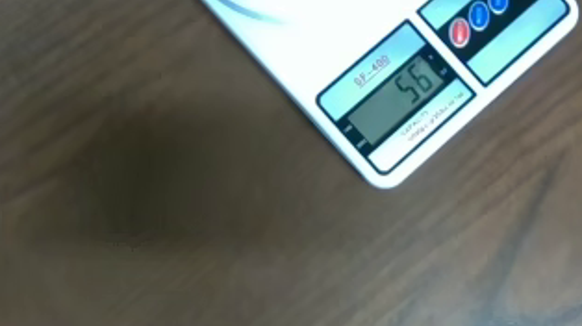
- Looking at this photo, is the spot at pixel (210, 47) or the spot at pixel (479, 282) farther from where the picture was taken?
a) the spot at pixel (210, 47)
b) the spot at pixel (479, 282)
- a)
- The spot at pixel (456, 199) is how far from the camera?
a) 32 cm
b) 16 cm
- a)
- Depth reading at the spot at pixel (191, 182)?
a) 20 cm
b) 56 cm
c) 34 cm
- c)
